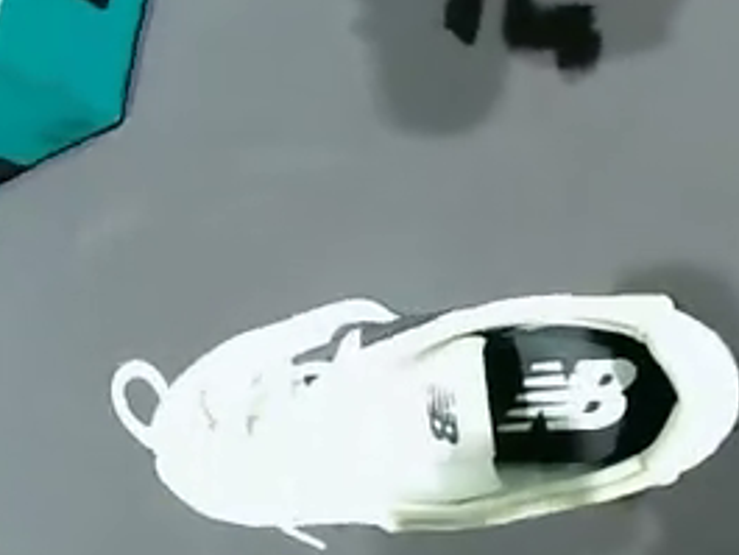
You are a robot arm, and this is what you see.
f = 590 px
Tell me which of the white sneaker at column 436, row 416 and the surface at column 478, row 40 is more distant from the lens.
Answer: The surface at column 478, row 40
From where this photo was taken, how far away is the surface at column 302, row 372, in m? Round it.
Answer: 0.25 m
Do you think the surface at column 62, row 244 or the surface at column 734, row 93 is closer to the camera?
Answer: The surface at column 734, row 93
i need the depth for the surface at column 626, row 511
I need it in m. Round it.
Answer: 0.26 m
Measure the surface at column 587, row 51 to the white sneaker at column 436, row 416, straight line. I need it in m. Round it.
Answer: 0.22 m
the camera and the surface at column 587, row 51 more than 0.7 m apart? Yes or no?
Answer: No
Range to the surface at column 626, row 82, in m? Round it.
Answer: 0.29 m
